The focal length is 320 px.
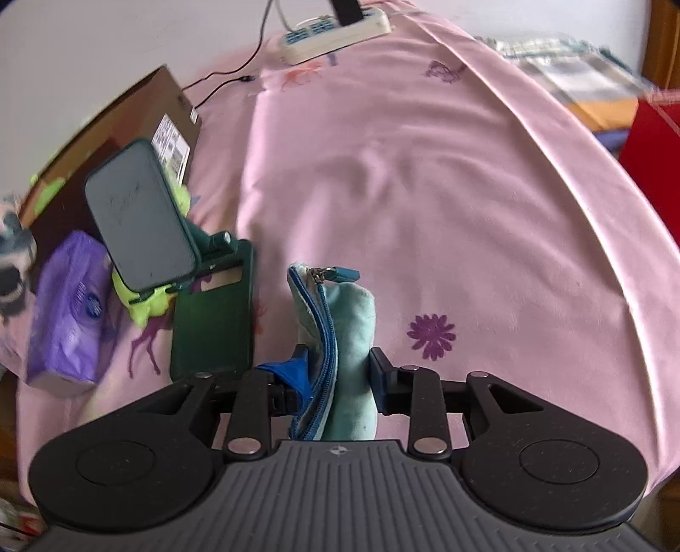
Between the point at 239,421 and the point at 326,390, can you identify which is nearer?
the point at 239,421

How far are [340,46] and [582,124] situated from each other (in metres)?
0.334

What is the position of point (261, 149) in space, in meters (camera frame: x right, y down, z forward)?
(-0.076, -0.123, 0.282)

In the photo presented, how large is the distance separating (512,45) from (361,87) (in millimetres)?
477

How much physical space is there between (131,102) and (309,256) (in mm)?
374

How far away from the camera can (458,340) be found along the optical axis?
0.505 ft

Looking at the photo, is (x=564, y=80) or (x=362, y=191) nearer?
(x=362, y=191)

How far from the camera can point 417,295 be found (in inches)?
6.79

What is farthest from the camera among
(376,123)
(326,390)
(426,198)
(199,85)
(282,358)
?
(199,85)

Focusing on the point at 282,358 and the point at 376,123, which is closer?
the point at 282,358

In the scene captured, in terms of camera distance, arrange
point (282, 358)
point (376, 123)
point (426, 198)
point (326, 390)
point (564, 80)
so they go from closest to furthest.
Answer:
point (326, 390) → point (282, 358) → point (426, 198) → point (376, 123) → point (564, 80)

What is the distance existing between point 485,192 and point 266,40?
1.909 feet

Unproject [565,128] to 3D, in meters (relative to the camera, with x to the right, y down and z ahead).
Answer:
(0.189, -0.125, 0.193)

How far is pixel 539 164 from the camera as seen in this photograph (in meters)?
0.184

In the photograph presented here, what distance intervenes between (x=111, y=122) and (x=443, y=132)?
0.444 m

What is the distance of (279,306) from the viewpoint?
194mm

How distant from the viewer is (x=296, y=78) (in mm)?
345

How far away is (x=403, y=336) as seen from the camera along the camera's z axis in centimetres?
16.4

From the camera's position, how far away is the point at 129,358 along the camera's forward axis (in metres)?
0.216

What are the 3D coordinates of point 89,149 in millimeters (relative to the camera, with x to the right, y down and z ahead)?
(-391, -200, 346)

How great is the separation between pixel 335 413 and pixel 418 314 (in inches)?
3.07

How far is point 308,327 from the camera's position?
13.1cm

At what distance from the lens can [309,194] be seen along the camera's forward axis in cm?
23.5
